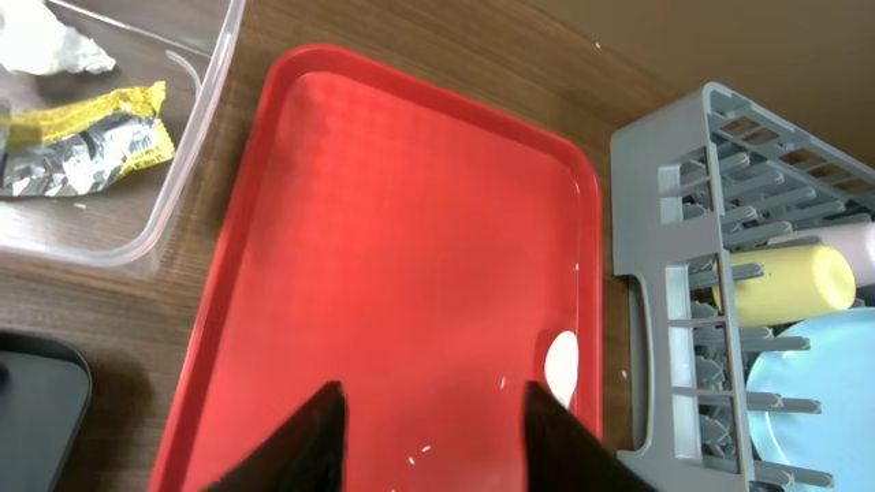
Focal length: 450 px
Operator: Is the yellow cup to the gripper's left or to its right?
Robot: The yellow cup? right.
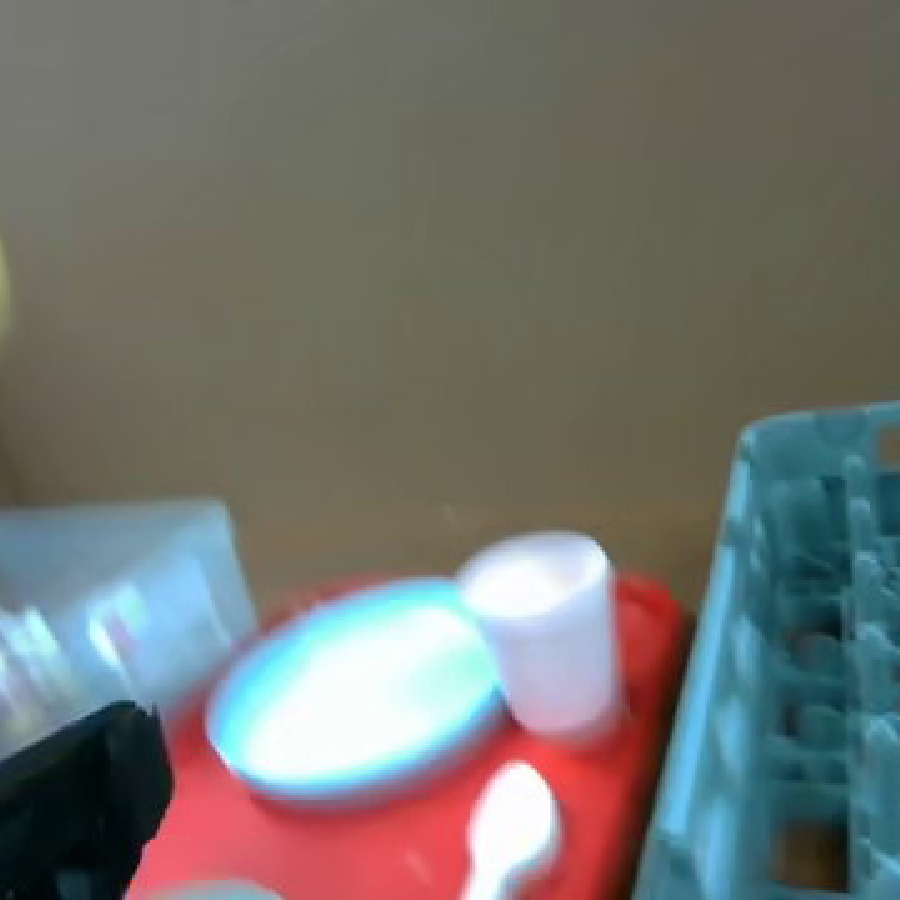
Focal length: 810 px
Operator: Is the red tray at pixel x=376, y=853 to the gripper's left or to its right?
Robot: The red tray? left.
